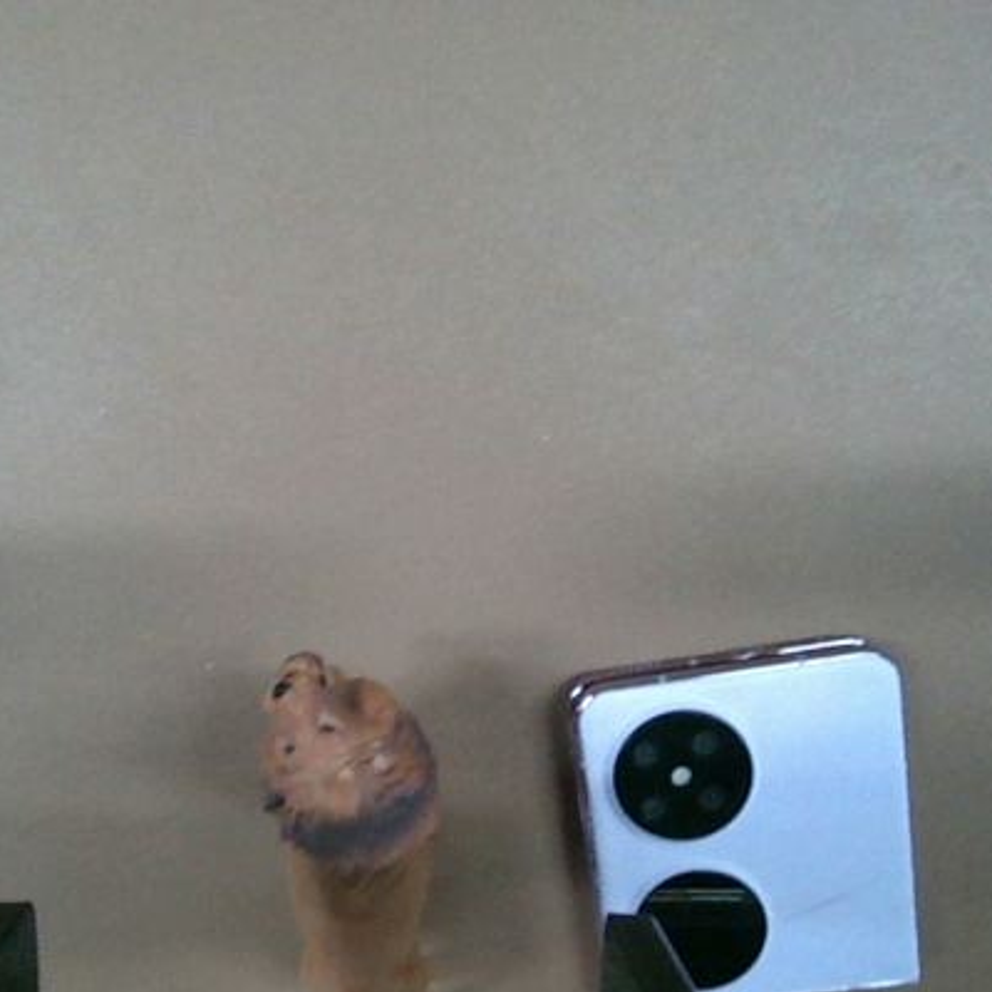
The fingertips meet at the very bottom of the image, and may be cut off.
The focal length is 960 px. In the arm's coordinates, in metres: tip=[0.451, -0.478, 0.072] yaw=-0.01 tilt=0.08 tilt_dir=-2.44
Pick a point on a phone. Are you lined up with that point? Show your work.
Phone: pixel (740, 775)
Going straight down, the gripper lands at: (338, 900)
Gap right in the picture ≈ 0.089 m
Gap up in the picture ≈ 0.014 m
Picture right, in the arm's axes = (cos(yaw), sin(yaw)) = (cos(-0.01), sin(-0.01)) = (1.000, -0.010)
Picture up, in the arm's axes = (-sin(yaw), cos(yaw)) = (0.010, 1.000)
Move = gap right × picture right + gap up × picture up = 0.089 × (1.000, -0.010) + 0.014 × (0.010, 1.000) = (0.089, 0.013) m
Goal = tip + move = (0.451, -0.478) + (0.089, 0.013) = (0.540, -0.465) m
Distance to move = √(0.089² + 0.013²) = 0.090 m
Lined up (within 0.02 m)? 0.090 ≥ 0.02, so no
